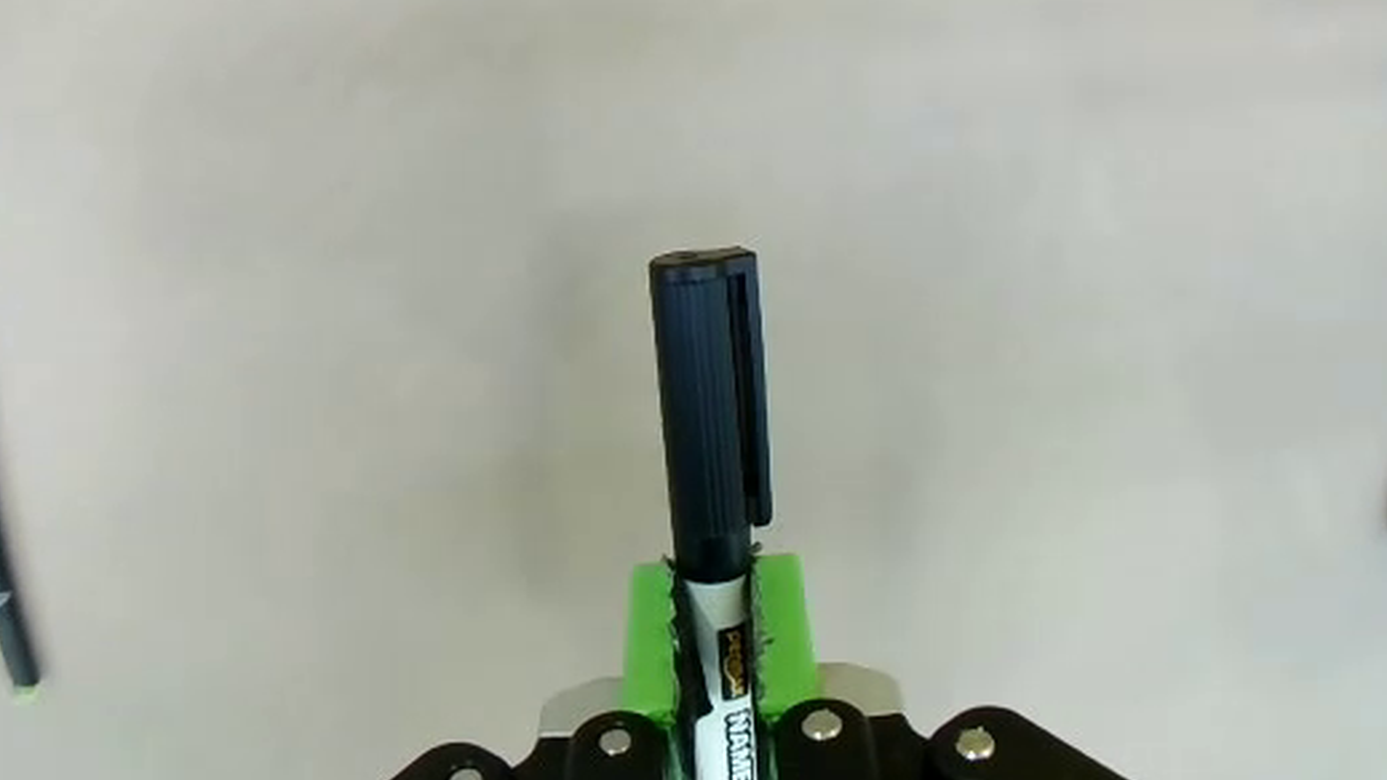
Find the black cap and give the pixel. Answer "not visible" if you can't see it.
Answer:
701,396
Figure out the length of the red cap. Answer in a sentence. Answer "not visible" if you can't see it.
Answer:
not visible
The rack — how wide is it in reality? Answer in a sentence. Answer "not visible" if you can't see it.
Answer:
not visible
